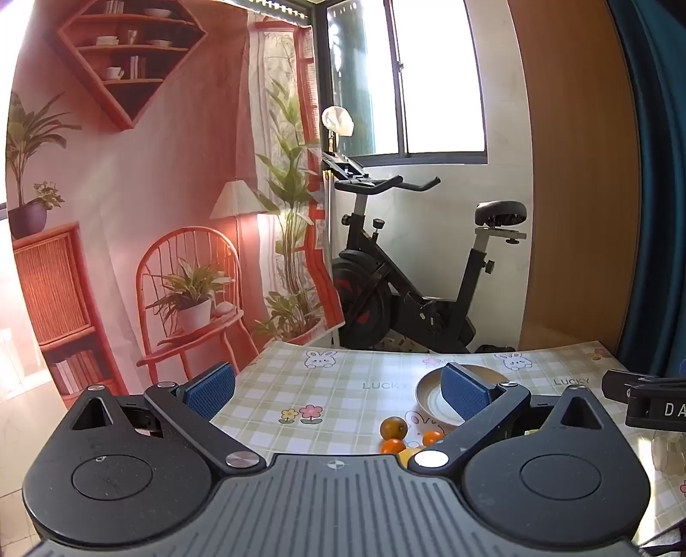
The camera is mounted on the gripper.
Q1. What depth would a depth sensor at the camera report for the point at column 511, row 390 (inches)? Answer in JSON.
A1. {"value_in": 3.5}

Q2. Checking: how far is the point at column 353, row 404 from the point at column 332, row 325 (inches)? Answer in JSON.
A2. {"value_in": 42.8}

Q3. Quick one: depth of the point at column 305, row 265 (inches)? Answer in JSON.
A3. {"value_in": 56.5}

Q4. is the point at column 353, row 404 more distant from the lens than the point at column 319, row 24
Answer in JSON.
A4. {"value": false}

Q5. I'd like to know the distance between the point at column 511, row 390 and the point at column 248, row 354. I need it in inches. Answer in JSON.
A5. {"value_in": 46.2}

